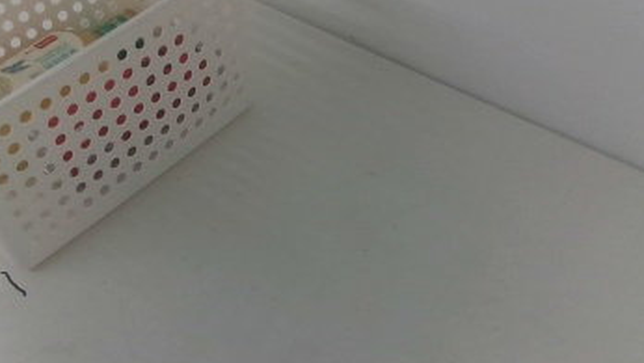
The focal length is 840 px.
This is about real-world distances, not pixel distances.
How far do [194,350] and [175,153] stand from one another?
0.178 metres

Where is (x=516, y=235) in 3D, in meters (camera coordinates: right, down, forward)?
(0.138, 0.038, 0.598)

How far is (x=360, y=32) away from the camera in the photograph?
773mm

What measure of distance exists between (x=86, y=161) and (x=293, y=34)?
0.265m

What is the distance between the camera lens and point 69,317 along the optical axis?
0.577 metres

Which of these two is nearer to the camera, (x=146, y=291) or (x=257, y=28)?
(x=146, y=291)

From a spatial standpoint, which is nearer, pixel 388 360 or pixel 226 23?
pixel 388 360

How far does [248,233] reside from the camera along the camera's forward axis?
2.025 ft

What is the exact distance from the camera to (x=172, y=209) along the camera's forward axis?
0.638 m

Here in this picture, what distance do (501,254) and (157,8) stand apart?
28.6cm

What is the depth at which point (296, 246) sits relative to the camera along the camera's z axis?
0.604 m

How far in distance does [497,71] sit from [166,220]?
0.944ft

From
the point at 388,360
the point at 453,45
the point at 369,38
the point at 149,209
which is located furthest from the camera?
the point at 369,38

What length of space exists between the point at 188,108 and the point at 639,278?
0.347 metres

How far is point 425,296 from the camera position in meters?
0.565

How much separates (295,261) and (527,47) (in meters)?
0.240

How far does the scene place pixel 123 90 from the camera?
574 millimetres

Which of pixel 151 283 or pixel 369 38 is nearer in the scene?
pixel 151 283

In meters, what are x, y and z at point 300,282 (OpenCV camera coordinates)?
(-0.015, 0.070, 0.582)

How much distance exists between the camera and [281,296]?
57.5 centimetres

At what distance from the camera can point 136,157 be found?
2.046ft

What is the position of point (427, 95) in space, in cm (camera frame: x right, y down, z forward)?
(8.7, -7.1, 70.6)

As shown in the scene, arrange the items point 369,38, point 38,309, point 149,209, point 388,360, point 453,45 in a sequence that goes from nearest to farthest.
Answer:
point 388,360 < point 38,309 < point 149,209 < point 453,45 < point 369,38
